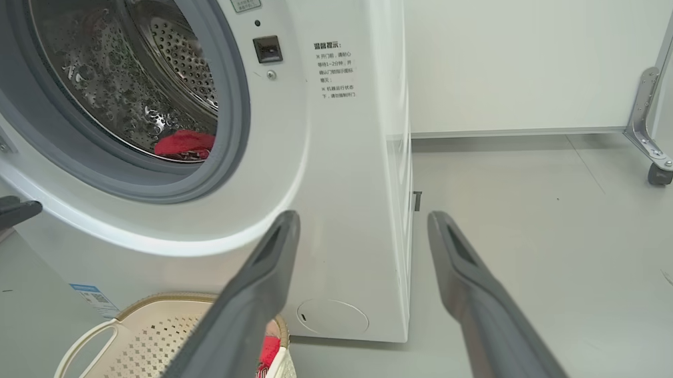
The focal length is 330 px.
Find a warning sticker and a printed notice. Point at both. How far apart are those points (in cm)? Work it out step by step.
Warning sticker: pixel (88, 292), depth ≈ 54.1 cm
Printed notice: pixel (334, 60), depth ≈ 25.0 cm
Gap in the image plane ≈ 49.7 cm
Depth gap = 54.1 − 25.0 = 29.1 cm
Distance = √(gap in the image plane² + depth gap²) = √(49.7² + 29.1²) = 57.6 cm
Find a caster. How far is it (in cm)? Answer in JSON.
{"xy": [661, 177], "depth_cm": 69.6}
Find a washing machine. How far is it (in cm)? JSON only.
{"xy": [85, 85], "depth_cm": 45.6}
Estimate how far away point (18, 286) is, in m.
0.777
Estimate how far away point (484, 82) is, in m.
0.792
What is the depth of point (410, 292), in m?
0.589
